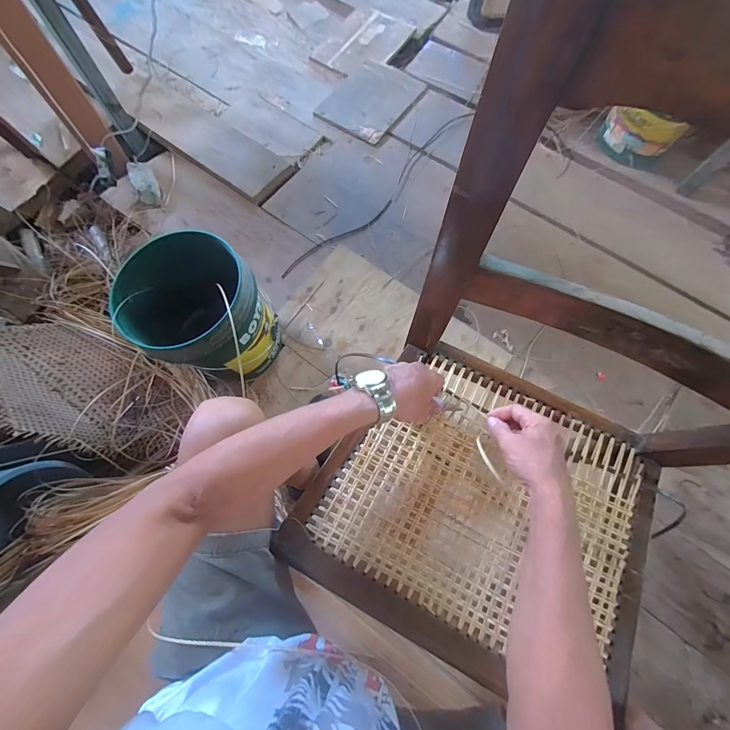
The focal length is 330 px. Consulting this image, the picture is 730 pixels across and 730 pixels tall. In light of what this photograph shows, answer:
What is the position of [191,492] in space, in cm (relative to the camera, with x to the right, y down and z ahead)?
(-15.8, 11.5, 29.8)

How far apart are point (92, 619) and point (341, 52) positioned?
1903 mm

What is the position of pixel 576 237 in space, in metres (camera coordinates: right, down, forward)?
(0.701, -0.422, 1.090)

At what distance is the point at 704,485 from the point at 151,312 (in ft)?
4.82

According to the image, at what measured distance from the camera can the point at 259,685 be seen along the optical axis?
32.4 centimetres

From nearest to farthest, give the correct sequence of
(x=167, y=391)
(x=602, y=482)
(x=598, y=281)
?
(x=602, y=482) < (x=167, y=391) < (x=598, y=281)

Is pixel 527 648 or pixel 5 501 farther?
pixel 5 501

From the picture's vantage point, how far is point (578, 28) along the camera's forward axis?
0.17 metres

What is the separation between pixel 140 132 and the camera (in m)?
1.23

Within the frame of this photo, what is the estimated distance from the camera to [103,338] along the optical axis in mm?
922

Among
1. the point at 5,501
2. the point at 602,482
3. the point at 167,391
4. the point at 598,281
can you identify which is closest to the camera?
the point at 602,482

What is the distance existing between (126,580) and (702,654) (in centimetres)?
120.7

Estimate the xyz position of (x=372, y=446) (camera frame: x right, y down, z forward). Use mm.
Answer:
(12, 121, 488)

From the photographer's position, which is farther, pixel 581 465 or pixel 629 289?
pixel 629 289

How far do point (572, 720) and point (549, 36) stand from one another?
1.625ft

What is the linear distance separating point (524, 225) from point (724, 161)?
1.981 ft

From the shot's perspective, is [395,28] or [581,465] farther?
[395,28]

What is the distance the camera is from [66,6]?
3.355 ft

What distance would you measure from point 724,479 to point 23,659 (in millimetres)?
1308

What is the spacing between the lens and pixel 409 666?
0.65 meters

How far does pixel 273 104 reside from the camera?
4.294 feet

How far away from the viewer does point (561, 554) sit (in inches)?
13.43

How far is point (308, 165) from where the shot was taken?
1196 millimetres
